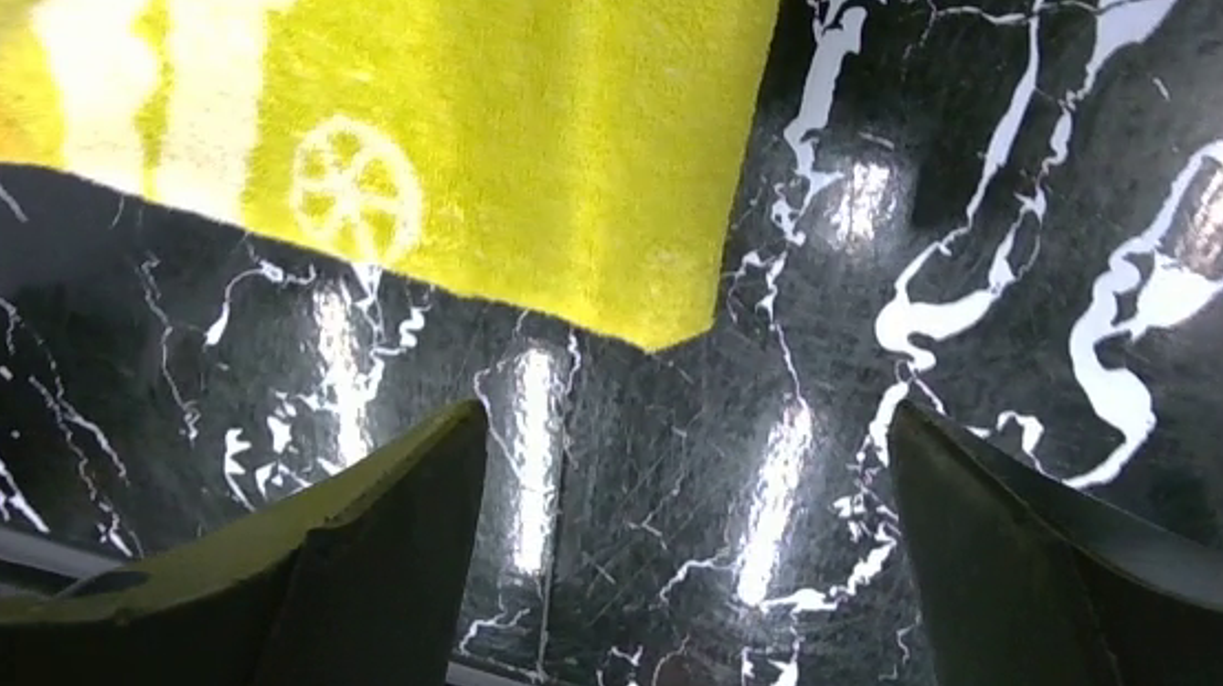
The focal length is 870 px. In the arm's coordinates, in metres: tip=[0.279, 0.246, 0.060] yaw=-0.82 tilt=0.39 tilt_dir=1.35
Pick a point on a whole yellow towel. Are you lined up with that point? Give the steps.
Whole yellow towel: pixel (424, 25)
Going straight down, the gripper lands at: (738, 284)
Error right in the picture ≈ -0.056 m
Error up in the picture ≈ 0.058 m
Picture right, in the arm's axes = (cos(yaw), sin(yaw)) = (cos(-0.82), sin(-0.82)) = (0.682, -0.731)
Picture up, in the arm's axes = (-sin(yaw), cos(yaw)) = (0.731, 0.682)
Move = error right × picture right + error up × picture up = -0.056 × (0.682, -0.731) + 0.058 × (0.731, 0.682) = (0.004, 0.080) m
New position = tip + move = (0.279, 0.246) + (0.004, 0.080) = (0.283, 0.326) m
Length of the move = √(0.004² + 0.080²) = 0.080 m
Lined up (within 0.02 m)? 0.080 ≥ 0.02, so no
